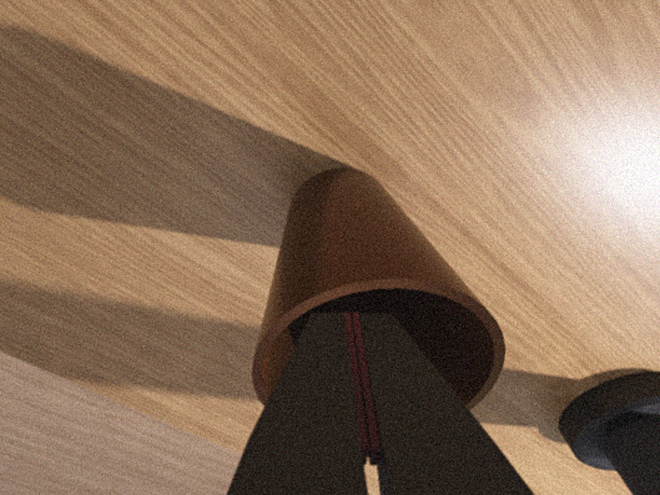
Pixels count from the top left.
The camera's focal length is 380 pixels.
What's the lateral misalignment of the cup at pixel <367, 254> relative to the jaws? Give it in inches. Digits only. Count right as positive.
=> 0.2
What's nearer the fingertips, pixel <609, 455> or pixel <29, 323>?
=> pixel <29, 323>
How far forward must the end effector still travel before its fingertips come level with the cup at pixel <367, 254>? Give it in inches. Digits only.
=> 0.8
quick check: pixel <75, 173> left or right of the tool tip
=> left
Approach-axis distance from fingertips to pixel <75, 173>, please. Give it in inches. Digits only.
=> 3.7
